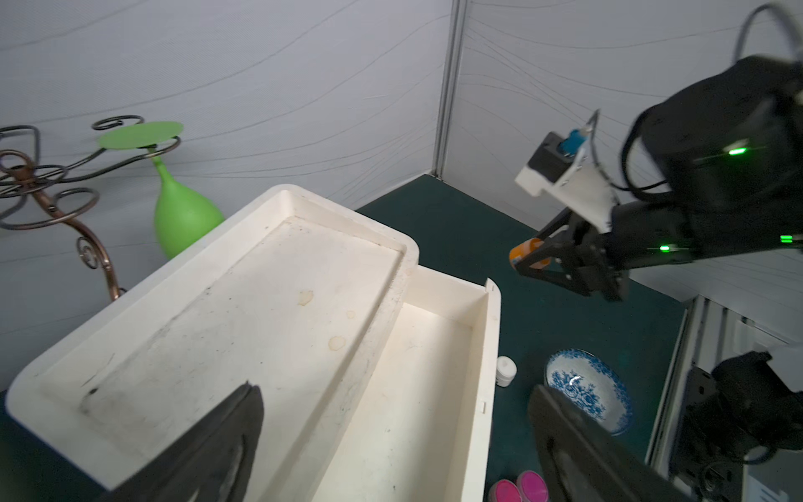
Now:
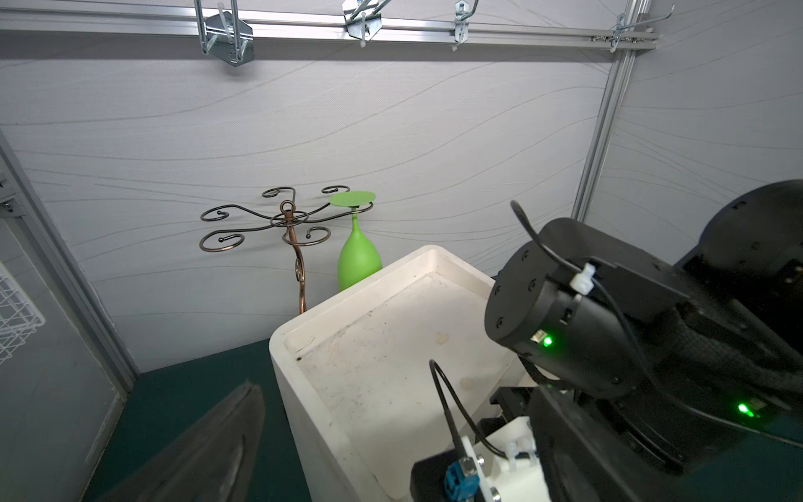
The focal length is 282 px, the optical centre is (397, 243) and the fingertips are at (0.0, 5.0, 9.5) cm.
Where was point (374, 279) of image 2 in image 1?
[201, 246]
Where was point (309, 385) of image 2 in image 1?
[99, 438]
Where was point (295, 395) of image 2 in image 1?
[70, 465]
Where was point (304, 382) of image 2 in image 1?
[88, 438]
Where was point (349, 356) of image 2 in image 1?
[178, 360]
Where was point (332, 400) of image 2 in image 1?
[155, 431]
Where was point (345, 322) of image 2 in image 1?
[167, 314]
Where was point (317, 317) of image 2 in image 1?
[109, 324]
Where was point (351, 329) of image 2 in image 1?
[179, 321]
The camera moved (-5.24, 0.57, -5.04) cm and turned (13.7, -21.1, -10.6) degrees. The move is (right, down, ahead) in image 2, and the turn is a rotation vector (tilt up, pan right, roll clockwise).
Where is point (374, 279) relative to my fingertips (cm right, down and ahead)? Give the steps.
Match in image 1: (201, 246)
Lens distortion: small
Without the rotation = (201, 246) rotated by (-13.7, 21.1, 10.6) degrees = (323, 287)
Parallax in x = 323 - 374 = -51 px
Pixels from centre = 323 - 397 = -74 px
Depth = (focal length · move right - pixels from centre · move ahead) / parallax = (282 · (-5.24) - (-74) · (-5.04)) / (-51) = (-1477.68 - 372.96) / (-51) = -1850.64 / (-51) = 36.3 cm
Right of the camera ≈ -3.0 cm
Down from the camera ≈ 4.3 cm
Offset = (right, down, depth) - fingertips = (-3.0, 4.3, 36.3) - (0.0, 5.0, 9.5) = (-3.0, -0.7, 26.8) cm
If I closed now, would that point be between the fingertips? no
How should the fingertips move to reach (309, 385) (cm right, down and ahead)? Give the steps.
Match in image 1: (99, 438)
Lens distortion: small
Without the rotation = (99, 438) rotated by (-13.7, 21.1, 10.6) degrees = (206, 432)
Parallax in x = 206 - 309 = -103 px
Pixels from centre = 206 - 397 = -191 px
Depth = (focal length · move right - pixels from centre · move ahead) / parallax = (282 · (-5.24) - (-191) · (-5.04)) / (-103) = (-1477.68 - 962.64) / (-103) = -2440.32 / (-103) = 23.7 cm
Right of the camera ≈ -7.4 cm
Down from the camera ≈ 11.2 cm
Offset = (right, down, depth) - fingertips = (-7.4, 11.2, 23.7) - (0.0, 5.0, 9.5) = (-7.4, 6.2, 14.2) cm
If I closed now, would that point be between the fingertips? no
